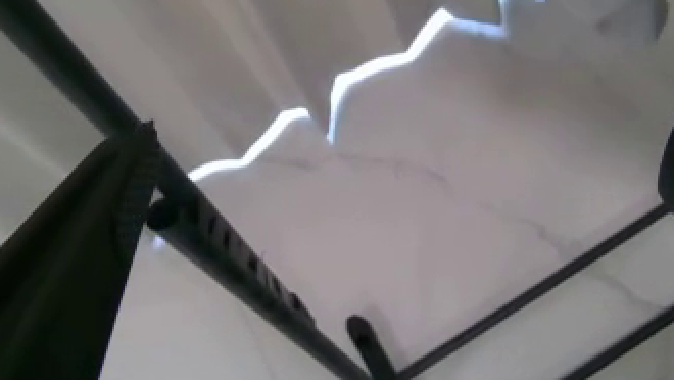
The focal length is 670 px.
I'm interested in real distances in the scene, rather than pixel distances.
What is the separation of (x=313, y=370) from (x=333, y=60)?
0.598m

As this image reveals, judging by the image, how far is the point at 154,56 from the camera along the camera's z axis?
1.120m

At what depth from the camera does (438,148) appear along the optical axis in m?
1.261

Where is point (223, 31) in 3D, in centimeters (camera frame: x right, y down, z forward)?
(-19.6, -27.7, 115.3)

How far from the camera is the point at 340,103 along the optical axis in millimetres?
1375

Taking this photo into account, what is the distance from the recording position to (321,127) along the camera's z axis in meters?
1.348

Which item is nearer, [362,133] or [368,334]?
[368,334]

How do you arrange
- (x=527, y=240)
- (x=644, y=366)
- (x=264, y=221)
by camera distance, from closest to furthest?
(x=644, y=366) → (x=527, y=240) → (x=264, y=221)

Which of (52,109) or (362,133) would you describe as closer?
(52,109)

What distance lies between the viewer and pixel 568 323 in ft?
3.394

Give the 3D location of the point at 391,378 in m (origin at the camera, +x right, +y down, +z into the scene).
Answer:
(0.086, 0.296, 1.059)

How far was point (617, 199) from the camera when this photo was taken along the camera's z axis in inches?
43.60

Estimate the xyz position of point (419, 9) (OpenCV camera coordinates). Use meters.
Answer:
(0.168, -0.366, 1.327)

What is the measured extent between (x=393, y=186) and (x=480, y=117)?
0.216m

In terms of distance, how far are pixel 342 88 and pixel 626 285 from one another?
66.6cm

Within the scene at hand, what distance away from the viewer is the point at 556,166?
1.170 metres

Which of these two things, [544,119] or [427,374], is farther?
[544,119]

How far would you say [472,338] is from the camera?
3.502 ft

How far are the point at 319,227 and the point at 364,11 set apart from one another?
0.422 metres

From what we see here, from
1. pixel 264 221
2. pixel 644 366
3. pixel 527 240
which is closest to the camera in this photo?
pixel 644 366

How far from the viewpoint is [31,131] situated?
3.525 feet

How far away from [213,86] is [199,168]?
8.25 inches

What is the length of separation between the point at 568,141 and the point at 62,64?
1.015 m
